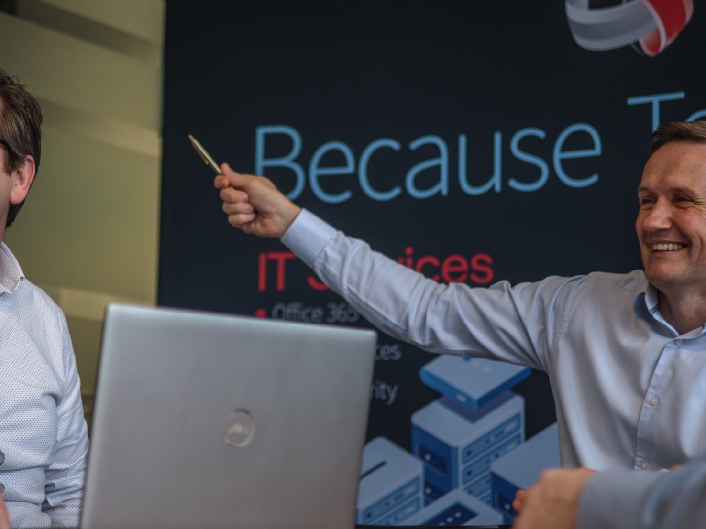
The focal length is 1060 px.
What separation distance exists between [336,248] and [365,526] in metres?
1.05

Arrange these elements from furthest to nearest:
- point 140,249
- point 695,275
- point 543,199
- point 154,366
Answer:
point 140,249 → point 543,199 → point 695,275 → point 154,366

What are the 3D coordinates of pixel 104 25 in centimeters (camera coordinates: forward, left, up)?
(403, 95, 92)

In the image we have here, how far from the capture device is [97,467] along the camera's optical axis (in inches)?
45.9

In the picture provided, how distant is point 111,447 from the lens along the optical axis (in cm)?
117

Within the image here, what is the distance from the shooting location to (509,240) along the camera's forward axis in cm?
339

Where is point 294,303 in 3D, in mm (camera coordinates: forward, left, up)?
(3659, 202, -133)

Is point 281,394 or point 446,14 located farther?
point 446,14

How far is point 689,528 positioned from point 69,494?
1.54 m

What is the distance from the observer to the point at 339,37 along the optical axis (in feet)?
12.4

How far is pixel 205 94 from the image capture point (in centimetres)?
392

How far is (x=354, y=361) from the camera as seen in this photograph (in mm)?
1384

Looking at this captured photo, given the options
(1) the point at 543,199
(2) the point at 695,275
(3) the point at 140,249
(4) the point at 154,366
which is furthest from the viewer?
(3) the point at 140,249

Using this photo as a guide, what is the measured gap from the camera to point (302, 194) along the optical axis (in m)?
3.68

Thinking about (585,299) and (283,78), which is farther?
(283,78)

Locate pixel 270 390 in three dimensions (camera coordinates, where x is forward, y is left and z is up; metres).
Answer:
(1.29, 0.10, -0.15)

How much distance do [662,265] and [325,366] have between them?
1321 millimetres

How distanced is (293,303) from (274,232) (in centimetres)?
100

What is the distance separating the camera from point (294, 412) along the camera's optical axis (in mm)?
1313

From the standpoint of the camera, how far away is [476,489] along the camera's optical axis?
336 centimetres

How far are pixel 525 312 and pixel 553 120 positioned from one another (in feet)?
3.04

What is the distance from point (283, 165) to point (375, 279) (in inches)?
45.0

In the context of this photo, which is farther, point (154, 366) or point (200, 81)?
point (200, 81)
